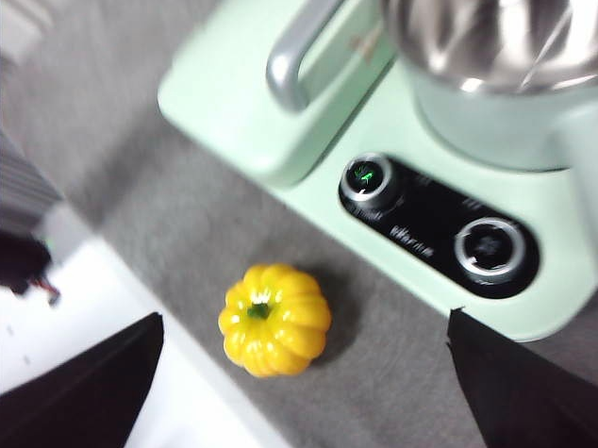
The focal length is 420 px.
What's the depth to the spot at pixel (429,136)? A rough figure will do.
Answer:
0.29m
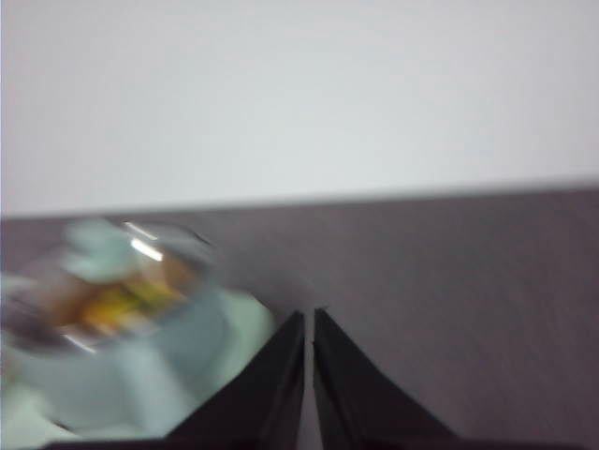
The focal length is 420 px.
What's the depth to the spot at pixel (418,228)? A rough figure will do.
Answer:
0.63m
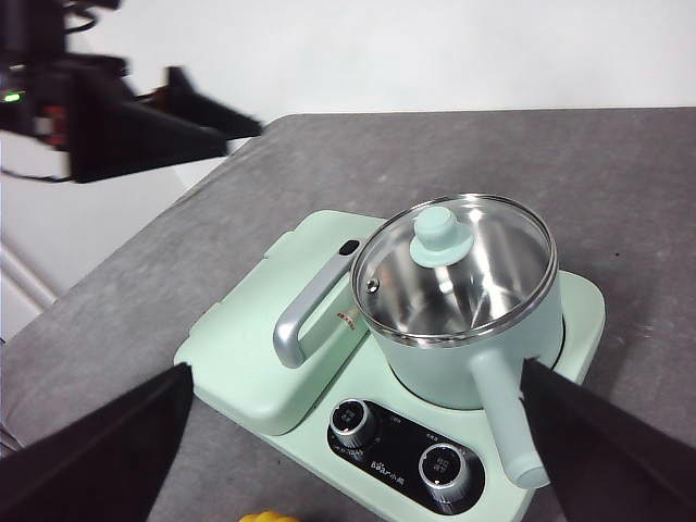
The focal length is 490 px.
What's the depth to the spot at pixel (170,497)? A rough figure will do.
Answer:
0.48m
